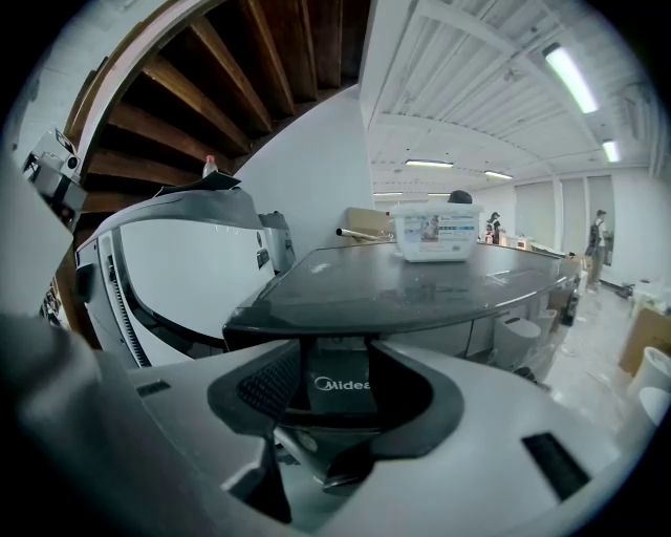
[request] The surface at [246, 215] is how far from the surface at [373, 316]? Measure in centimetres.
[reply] Roughly 47.6 centimetres.
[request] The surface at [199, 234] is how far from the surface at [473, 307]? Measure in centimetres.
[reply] Roughly 43.5 centimetres.
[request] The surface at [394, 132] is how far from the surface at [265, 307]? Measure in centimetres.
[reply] Roughly 330.4 centimetres.
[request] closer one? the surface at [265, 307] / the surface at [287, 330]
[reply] The surface at [287, 330].
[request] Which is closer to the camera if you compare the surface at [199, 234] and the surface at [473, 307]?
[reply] The surface at [473, 307].
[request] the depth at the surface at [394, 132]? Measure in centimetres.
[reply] Roughly 218.0 centimetres.
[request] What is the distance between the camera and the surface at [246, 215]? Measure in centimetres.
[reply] Roughly 43.3 centimetres.
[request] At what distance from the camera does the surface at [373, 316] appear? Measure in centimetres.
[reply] Roughly 11.6 centimetres.
